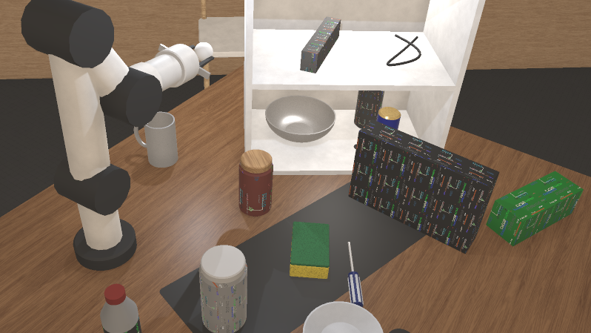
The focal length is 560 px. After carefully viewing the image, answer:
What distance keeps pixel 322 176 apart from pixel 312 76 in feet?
0.834

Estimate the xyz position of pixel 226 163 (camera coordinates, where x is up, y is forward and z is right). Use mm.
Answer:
(7, 1351, -168)

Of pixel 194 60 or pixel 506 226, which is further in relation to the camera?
pixel 506 226

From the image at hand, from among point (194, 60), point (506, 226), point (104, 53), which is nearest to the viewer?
point (104, 53)

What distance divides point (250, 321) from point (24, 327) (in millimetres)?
391

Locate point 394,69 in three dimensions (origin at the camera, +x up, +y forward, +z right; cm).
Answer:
(21.9, 125.7, 22.3)

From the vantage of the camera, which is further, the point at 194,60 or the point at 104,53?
the point at 194,60

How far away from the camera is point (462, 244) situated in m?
1.156

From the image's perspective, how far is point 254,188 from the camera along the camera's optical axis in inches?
45.48

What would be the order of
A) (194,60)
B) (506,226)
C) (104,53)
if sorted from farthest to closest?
(506,226) > (194,60) > (104,53)

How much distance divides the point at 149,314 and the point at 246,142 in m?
0.437

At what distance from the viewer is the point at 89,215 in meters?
1.010

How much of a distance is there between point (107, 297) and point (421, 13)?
0.999 m

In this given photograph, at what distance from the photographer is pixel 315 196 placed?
1.277 metres

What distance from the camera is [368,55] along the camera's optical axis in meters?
1.303

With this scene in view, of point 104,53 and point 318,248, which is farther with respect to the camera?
point 318,248

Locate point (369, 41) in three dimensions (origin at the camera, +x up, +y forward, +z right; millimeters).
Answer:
(303, 1359, 180)

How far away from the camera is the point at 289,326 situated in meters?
0.999

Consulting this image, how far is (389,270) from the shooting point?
3.668ft

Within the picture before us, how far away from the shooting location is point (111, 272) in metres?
1.069

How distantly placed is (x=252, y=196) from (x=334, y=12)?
518mm

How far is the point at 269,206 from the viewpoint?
1.216 metres

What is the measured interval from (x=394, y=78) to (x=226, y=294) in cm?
60.5
